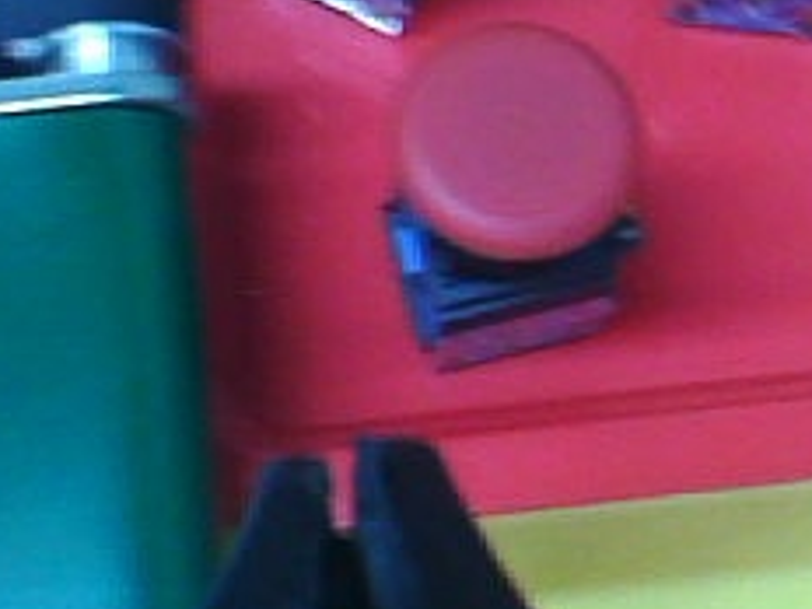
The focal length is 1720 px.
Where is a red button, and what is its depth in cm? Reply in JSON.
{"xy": [512, 113], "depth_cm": 26.0}
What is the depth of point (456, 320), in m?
0.294
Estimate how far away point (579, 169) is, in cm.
25.7
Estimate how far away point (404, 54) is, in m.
0.351
